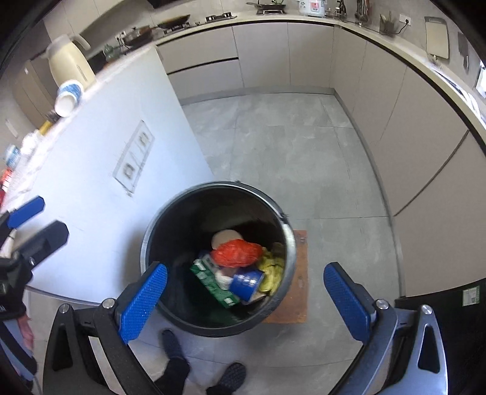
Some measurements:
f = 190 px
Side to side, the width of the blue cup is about 5.2 cm.
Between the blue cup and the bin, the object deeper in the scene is the blue cup.
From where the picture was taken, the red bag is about 34.4 cm away.
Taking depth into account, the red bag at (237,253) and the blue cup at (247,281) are 5.9 cm apart.
